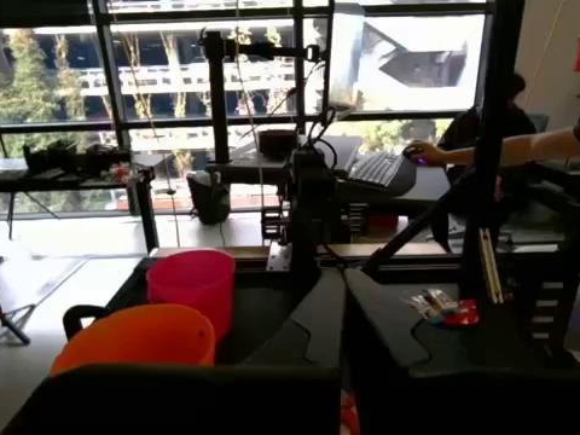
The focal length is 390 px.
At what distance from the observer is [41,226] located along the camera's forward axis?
11.148 feet

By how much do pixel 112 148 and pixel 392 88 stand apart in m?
2.338

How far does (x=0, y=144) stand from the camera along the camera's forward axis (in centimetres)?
334.2

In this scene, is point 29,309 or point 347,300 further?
point 29,309

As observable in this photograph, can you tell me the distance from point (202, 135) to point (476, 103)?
244.5 centimetres

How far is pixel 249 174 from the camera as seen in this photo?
1223 mm

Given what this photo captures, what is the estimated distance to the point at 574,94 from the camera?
2.938 m

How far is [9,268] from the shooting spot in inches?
108.63

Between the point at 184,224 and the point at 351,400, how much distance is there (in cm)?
301.0

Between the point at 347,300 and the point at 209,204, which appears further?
the point at 209,204

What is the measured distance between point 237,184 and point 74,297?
5.665ft

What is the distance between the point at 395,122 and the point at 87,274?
2.737 metres

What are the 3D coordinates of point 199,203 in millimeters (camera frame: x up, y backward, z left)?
(116, -3312, 756)

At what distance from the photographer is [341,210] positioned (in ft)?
2.161

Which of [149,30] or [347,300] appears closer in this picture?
[347,300]

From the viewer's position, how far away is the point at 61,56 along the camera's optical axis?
3.149 meters

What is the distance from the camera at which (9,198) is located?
342.7 centimetres

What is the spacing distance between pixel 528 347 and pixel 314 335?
68.4cm

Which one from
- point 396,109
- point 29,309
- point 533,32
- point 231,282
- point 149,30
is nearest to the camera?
point 231,282

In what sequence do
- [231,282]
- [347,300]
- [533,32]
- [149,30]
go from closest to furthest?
[347,300] < [231,282] < [533,32] < [149,30]

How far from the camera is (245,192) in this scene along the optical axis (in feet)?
11.433

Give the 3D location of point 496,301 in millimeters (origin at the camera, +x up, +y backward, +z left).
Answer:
(-159, -730, -391)

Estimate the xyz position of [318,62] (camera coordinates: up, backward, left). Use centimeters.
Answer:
(49.2, -124.1, -9.1)
